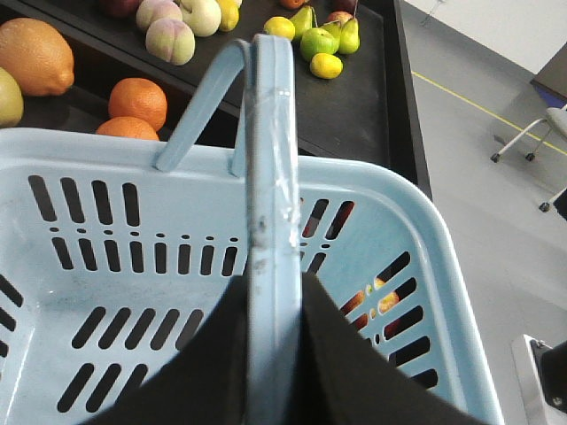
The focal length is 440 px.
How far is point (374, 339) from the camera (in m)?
0.277
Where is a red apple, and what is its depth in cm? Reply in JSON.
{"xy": [339, 15], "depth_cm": 114.9}
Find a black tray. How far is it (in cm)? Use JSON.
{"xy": [359, 115], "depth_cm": 93.8}
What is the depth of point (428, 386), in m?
0.224
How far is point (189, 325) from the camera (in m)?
0.343
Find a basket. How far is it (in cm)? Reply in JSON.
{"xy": [122, 250], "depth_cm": 30.6}
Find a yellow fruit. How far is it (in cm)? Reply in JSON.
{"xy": [36, 53], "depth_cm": 52.7}
